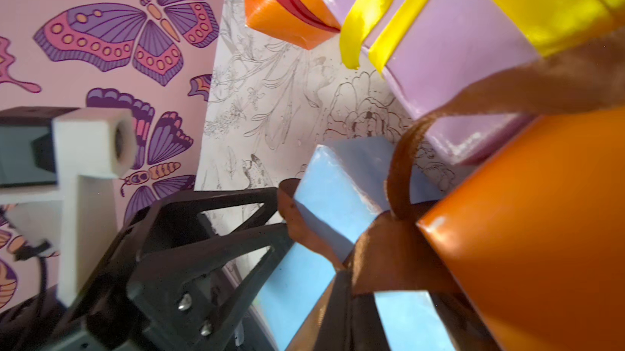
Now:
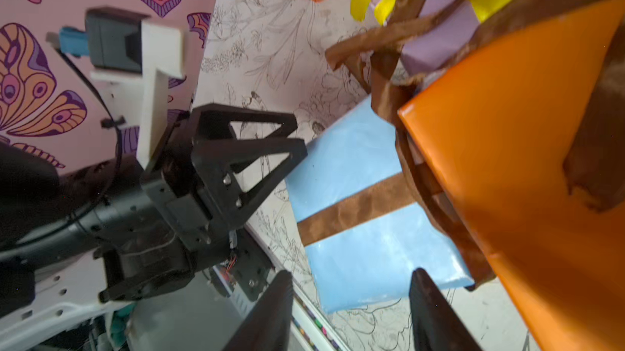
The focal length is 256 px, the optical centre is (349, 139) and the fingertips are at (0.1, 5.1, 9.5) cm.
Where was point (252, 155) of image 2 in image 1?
[217, 262]
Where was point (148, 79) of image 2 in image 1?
[67, 189]
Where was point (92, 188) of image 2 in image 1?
[2, 346]
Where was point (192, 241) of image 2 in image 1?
out of view
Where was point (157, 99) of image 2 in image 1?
[84, 212]
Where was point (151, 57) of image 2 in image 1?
[69, 162]
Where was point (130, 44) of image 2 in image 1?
[39, 150]
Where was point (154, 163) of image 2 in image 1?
[81, 300]
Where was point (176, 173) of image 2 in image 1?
[115, 307]
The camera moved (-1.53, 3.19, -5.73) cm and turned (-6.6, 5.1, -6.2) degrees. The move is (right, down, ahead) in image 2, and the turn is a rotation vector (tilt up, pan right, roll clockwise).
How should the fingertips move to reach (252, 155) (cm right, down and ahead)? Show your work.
Same point in image 1: (217, 262)
Lens distortion: small
Without the rotation = (217, 262) rotated by (6.6, -5.1, 6.2) degrees = (182, 217)
Disparity in x = 182 − 252 = -70 px
Pixels from centre = 182 − 349 = -167 px
Depth = (focal length × move right − pixels from centre × move ahead) ÷ disparity = (256 × (-1.53) − (-167) × (-5.73)) ÷ (-70) = (-391.68 − 956.91) ÷ (-70) = -1348.59 ÷ (-70) = 19.3 cm
Right of the camera = (x − centre x) × depth ÷ focal length = (252 − 349) × 19.3 ÷ 256 = -7.3 cm
Down from the camera = (y − centre y) × depth ÷ focal length = (155 − 139) × 19.3 ÷ 256 = 1.2 cm
From the fingertips = (right, down, depth) − fingertips = (-7.3, 1.2, 19.3) − (0.1, 5.1, 9.5) = (-7.4, -3.9, 9.8) cm
Would the fingertips close on that exact spot? no
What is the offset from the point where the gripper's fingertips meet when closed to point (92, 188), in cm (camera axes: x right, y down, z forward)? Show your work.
Same point in image 1: (2, 346)
Lens distortion: small, but non-square pixels can throw off triangulation
Estimated depth ≈ 17.2 cm
Right of the camera ≈ -17.3 cm
Down from the camera ≈ 3.1 cm
From the fingertips = (right, down, depth) − fingertips = (-17.3, 3.1, 17.2) − (0.1, 5.1, 9.5) = (-17.4, -2.0, 7.7) cm
Would the fingertips close on that exact spot? no
